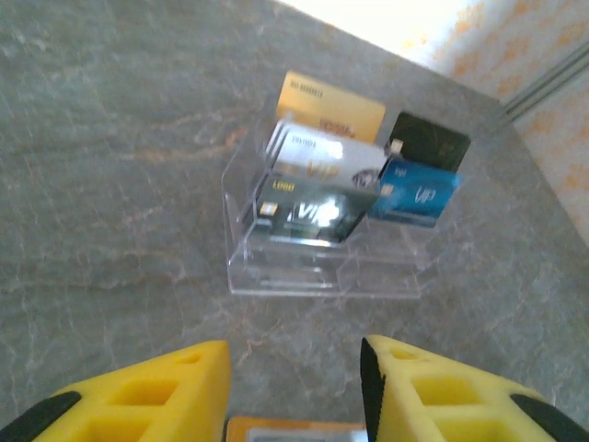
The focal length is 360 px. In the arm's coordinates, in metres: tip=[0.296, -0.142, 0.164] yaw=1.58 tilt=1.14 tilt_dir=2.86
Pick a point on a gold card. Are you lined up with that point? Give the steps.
Gold card: at (317, 105)
Spot straight below the gripper: (159, 417)
Offset right in the picture ≈ 0.046 m
Offset up in the picture ≈ 0.182 m
Picture right, in the arm's axes = (cos(yaw), sin(yaw)) = (cos(1.58), sin(1.58)) = (-0.009, 1.000)
Picture up, in the arm's axes = (-sin(yaw), cos(yaw)) = (-1.000, -0.009)
Move = offset right × picture right + offset up × picture up = 0.046 × (-0.009, 1.000) + 0.182 × (-1.000, -0.009) = (-0.182, 0.044) m
Goal = tip + move = (0.296, -0.142) + (-0.182, 0.044) = (0.114, -0.098) m
Distance to move = √((-0.182)² + 0.044²) = 0.187 m
Lined up (within 0.02 m)? 0.187 ≥ 0.02, so no
